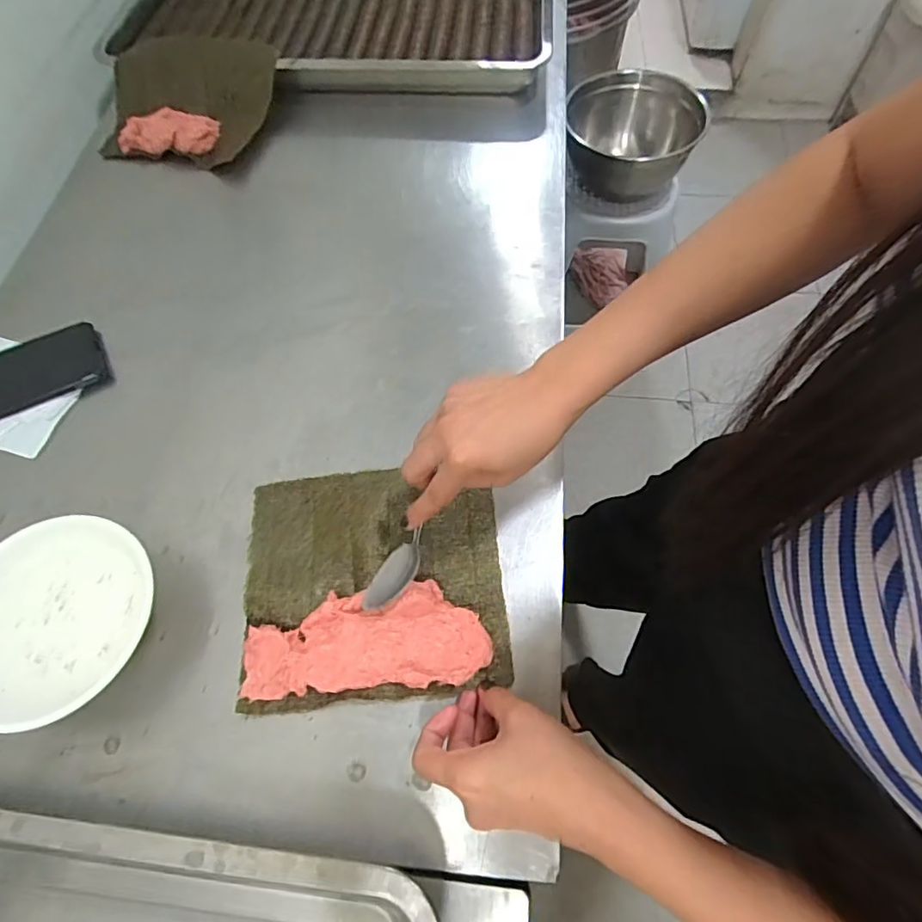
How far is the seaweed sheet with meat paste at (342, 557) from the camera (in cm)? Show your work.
Endpoints: (244, 592), (503, 592)
Real size ≈ 20.3 cm
Apparent size = 503 - 244 = 259 px
Focal length ≈ 540 px
Depth = focal length · real size / apparent size = 540 · 20.3 / 259 = 42.3 cm
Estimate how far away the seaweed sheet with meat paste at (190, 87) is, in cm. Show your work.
Endpoints: (115, 99), (272, 99)
Real size ≈ 19.7 cm
Apparent size = 272 - 115 = 157 px
Depth = focal length · real size / apparent size = 540 · 19.7 / 157 = 67.8 cm
